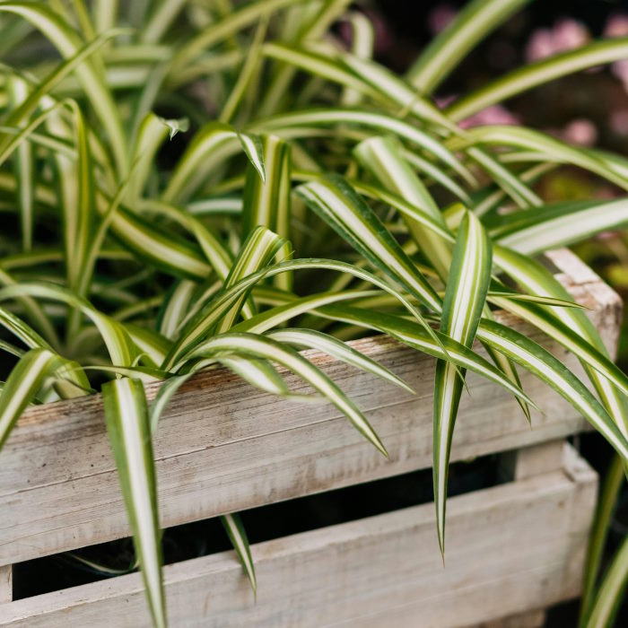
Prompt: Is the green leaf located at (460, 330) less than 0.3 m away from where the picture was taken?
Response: no

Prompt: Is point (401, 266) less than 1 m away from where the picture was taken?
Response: yes

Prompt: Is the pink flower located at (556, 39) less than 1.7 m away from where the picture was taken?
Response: yes

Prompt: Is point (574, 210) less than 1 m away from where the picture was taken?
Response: yes

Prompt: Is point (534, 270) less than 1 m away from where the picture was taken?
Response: yes

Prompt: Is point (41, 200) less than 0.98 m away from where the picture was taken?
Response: yes

